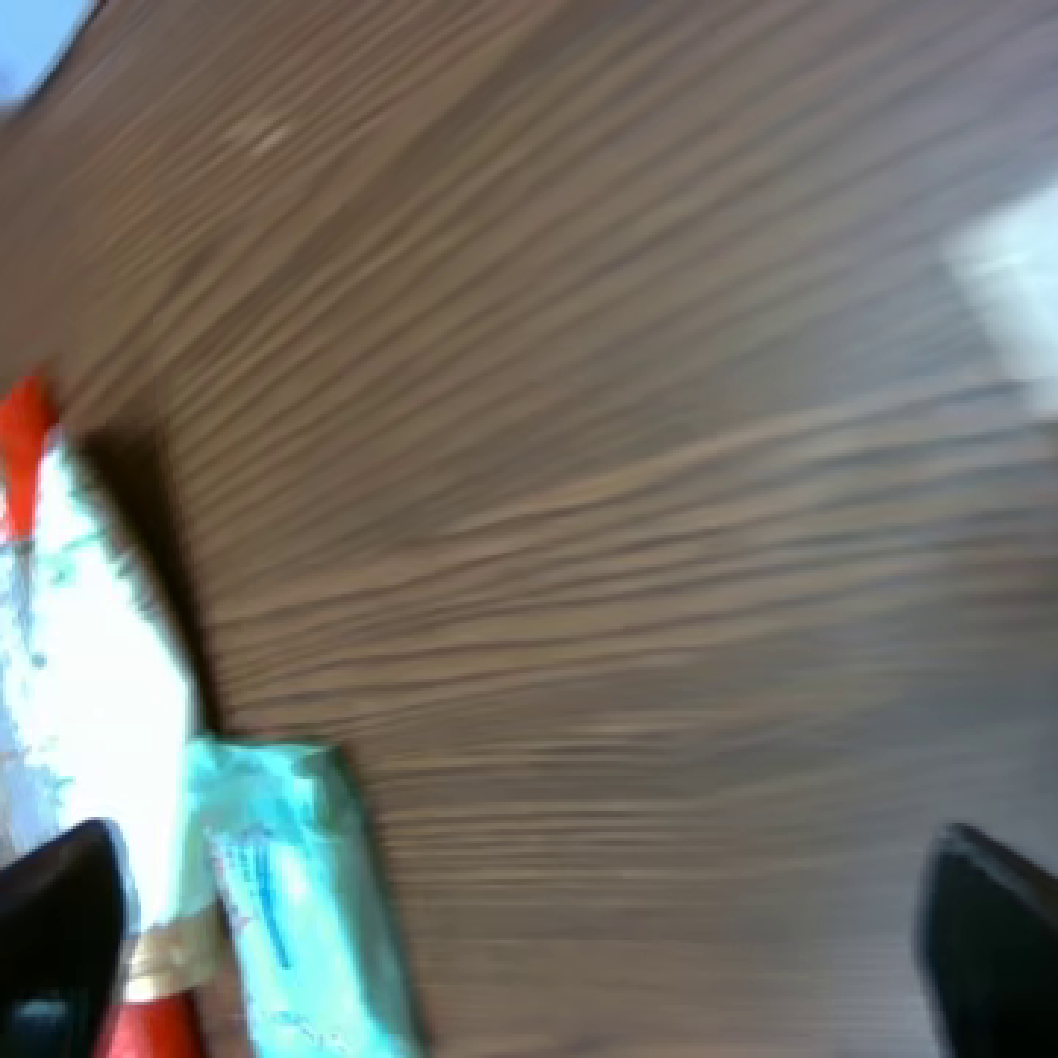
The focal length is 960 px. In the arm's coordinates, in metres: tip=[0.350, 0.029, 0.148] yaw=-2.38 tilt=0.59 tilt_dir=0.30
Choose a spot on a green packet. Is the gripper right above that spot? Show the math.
Green packet: at (277, 803)
Where the gripper would land: (863, 568)
Error right in the image ≈ -0.180 m
Error up in the image ≈ -0.100 m
Image right, in the arm's axes = (cos(yaw), sin(yaw)) = (cos(-2.38), sin(-2.38)) = (-0.724, -0.690)
Image up, in the arm's axes = (-sin(yaw), cos(yaw)) = (0.690, -0.724)
Move = error right × image right + error up × image up = -0.180 × (-0.724, -0.690) + (-0.100) × (0.690, -0.724) = (0.061, 0.197) m
New position = tip + move = (0.350, 0.029) + (0.061, 0.197) = (0.411, 0.226) m
Length of the move = √(0.061² + 0.197²) = 0.206 m
Lined up (within 0.02 m)? 0.206 ≥ 0.02, so no
